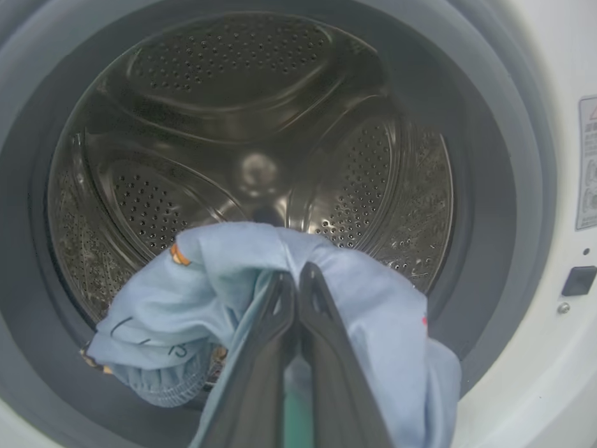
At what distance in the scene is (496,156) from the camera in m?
0.158

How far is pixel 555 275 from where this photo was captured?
0.182 meters

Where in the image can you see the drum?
[254,108]

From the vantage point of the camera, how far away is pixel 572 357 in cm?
20.9

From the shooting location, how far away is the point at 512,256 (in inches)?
6.71

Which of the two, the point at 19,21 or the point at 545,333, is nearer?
the point at 19,21

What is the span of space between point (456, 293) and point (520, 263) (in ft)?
0.182

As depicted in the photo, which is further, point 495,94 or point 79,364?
point 79,364

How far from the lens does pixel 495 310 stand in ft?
0.609

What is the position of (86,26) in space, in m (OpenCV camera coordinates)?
(-0.078, -0.073, 0.112)

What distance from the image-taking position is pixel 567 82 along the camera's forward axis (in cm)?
13.5

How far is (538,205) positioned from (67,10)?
0.219 m

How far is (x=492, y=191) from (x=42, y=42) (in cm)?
21.7

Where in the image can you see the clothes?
(166, 299)

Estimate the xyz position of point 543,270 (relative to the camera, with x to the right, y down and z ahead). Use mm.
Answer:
(145, 28, 180)

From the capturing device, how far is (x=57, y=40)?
0.362 feet

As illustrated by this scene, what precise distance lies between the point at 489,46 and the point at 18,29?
17.7 centimetres

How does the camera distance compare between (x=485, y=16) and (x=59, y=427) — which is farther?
(x=59, y=427)

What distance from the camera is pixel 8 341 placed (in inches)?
5.98
